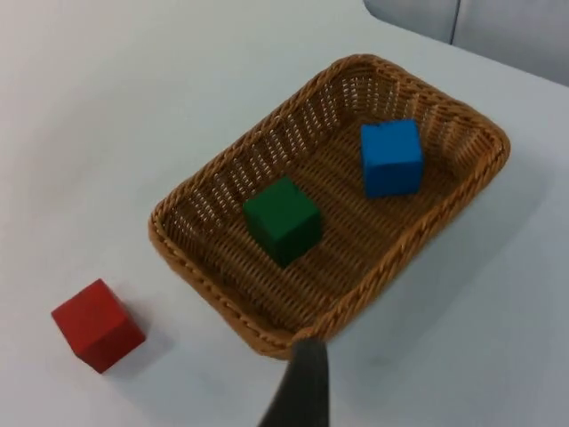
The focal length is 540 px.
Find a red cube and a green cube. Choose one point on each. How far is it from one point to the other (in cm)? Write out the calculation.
Red cube: at (101, 334), depth ≈ 43.8 cm
Green cube: at (283, 218), depth ≈ 45.9 cm
Gap across the image ≈ 17.3 cm
Depth gap = 45.9 - 43.8 = 2.1 cm
Total distance = √(gap across the image² + depth gap²) = √(17.3² + 2.1²) = 17.4 cm
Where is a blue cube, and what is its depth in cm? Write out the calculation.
Location: (392, 153)
Edges: (388, 122), (396, 194)
Span in pixels = √((396 - 388)² + (194 - 122)²) = 72 px
Real span ≈ 6.7 cm
Depth = focal length · real span / span in pixels = 540 · 6.7 / 72 = 50.2 cm
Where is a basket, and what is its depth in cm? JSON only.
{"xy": [307, 140], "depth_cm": 55.2}
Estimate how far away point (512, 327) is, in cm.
45.3
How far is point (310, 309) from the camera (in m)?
0.468
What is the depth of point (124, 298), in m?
0.506
